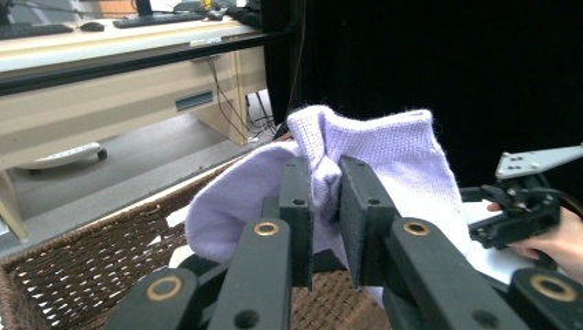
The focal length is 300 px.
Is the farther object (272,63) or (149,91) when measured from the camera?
(272,63)

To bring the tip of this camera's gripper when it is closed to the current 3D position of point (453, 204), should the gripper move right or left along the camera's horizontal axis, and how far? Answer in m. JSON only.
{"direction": "right", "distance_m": 0.043}

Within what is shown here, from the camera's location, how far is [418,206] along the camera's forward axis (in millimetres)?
98

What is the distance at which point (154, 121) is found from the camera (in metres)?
1.526

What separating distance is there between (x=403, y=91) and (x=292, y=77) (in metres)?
0.593

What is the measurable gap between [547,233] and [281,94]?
1500 mm

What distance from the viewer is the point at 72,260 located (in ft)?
1.024

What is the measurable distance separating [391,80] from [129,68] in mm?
1108

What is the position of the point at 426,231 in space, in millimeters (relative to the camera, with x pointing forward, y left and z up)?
(67, -30, -15)

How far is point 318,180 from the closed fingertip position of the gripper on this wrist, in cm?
1.9

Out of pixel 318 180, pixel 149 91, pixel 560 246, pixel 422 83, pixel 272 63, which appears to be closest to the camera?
pixel 318 180

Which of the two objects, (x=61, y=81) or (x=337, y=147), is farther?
(x=61, y=81)

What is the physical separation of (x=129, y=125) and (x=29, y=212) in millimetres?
627

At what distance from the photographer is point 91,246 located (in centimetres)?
32.0

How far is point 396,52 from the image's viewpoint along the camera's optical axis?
1323mm

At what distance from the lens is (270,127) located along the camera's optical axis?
2037mm

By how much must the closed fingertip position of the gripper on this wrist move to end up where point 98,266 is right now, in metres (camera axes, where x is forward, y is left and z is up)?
(0.219, 0.227, -0.106)

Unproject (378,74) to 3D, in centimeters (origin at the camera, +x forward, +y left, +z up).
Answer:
(143.3, -41.8, 43.5)

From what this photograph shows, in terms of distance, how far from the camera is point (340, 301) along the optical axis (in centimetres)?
35.9

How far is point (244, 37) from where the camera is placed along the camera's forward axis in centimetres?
142.7

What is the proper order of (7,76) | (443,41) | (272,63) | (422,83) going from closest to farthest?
(7,76), (443,41), (422,83), (272,63)

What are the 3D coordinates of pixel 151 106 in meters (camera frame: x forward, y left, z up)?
(1.483, 0.698, 0.293)

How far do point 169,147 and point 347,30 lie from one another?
4.180 feet

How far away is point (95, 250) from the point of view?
0.325m

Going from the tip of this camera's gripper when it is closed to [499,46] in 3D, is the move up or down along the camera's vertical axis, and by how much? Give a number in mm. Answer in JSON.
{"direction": "up", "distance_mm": 416}

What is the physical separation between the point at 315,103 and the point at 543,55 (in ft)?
3.460

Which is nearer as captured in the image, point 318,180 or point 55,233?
point 318,180
